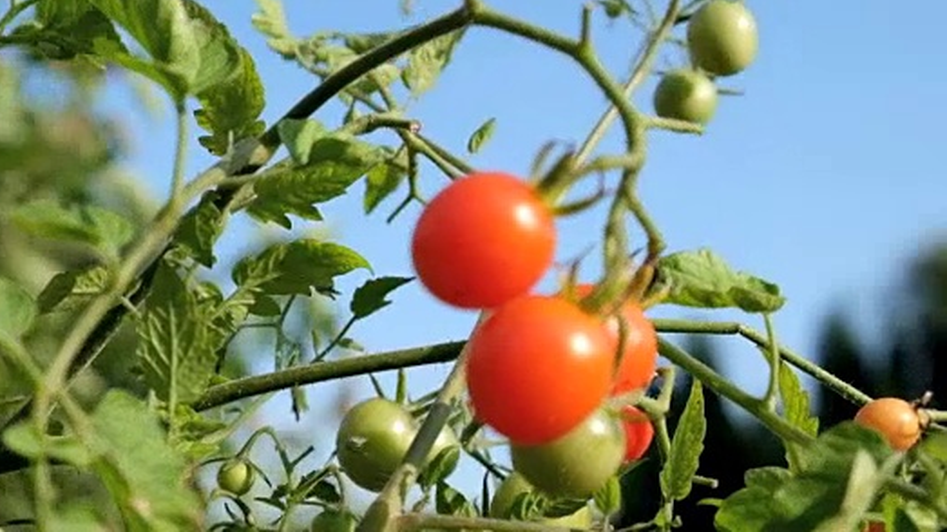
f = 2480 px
Prompt: Before I pick it up, is the cherry tomato seen at (538, 368) wider than 5 centimeters?
Response: No

Prompt: depth of the cherry tomato seen at (538, 368)
Tell me briefly.
Response: 40.4 centimeters, roughly.

